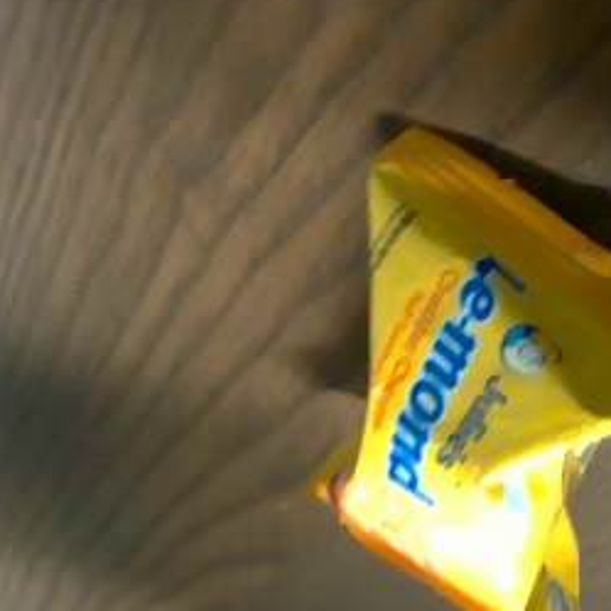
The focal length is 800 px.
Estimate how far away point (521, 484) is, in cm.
11.1
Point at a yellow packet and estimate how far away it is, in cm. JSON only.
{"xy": [538, 354], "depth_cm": 10.9}
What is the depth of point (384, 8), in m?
0.12
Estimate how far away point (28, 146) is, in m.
0.18
